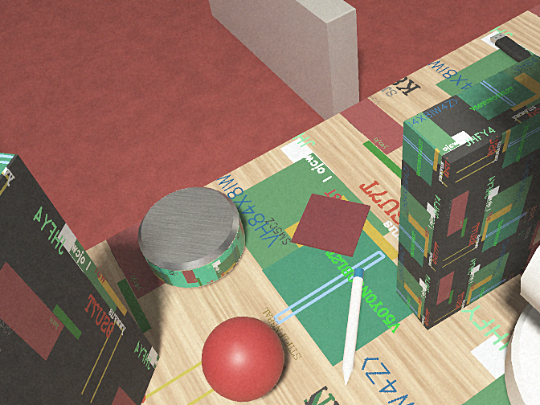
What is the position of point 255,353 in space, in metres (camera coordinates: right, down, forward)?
(-0.010, 0.098, 0.373)

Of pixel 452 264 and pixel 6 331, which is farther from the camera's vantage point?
pixel 452 264

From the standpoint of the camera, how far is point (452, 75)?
590 mm

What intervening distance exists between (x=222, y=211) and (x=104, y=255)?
11.9 centimetres

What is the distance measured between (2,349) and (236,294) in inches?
8.50

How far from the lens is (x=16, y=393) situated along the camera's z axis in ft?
0.937

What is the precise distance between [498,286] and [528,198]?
10.4cm

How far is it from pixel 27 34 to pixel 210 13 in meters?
0.754

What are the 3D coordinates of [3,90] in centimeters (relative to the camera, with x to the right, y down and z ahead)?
(-97.0, -40.8, 211.8)

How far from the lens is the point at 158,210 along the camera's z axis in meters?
0.486

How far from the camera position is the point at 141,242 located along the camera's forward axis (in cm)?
46.9

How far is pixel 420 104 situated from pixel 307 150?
0.124 m

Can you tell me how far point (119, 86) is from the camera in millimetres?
2032

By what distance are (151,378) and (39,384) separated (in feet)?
0.443

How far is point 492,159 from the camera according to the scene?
0.986 ft

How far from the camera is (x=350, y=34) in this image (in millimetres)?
1519

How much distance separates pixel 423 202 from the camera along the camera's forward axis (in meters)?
0.330

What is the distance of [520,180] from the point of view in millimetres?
332

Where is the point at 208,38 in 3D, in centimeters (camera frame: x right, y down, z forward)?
(-22.7, -60.7, 213.8)
